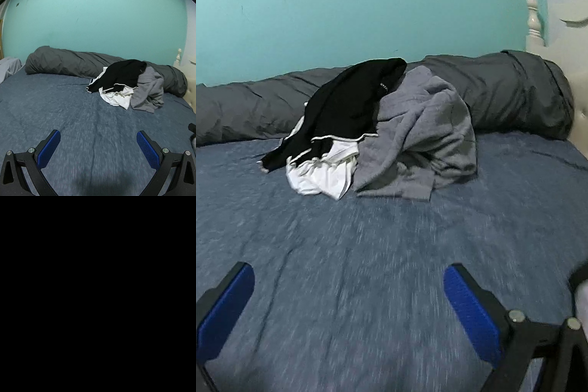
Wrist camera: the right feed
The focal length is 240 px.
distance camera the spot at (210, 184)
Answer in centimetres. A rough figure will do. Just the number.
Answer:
55
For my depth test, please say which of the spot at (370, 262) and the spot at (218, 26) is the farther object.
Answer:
spot at (218, 26)
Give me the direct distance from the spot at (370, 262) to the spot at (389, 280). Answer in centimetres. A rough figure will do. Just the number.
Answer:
5
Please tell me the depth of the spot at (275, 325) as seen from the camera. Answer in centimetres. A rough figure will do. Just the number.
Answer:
28
